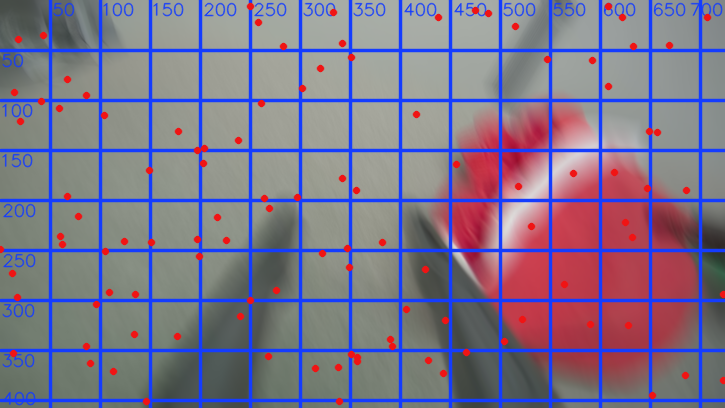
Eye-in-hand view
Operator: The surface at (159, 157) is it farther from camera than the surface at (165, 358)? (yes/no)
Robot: Yes.
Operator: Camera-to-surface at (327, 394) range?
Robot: 110 mm.
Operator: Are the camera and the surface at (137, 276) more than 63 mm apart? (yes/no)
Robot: Yes.
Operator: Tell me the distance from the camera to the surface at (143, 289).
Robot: 121 mm.
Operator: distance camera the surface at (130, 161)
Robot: 168 mm.
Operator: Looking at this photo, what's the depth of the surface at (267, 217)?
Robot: 156 mm.
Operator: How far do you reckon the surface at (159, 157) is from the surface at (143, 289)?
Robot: 91 mm.
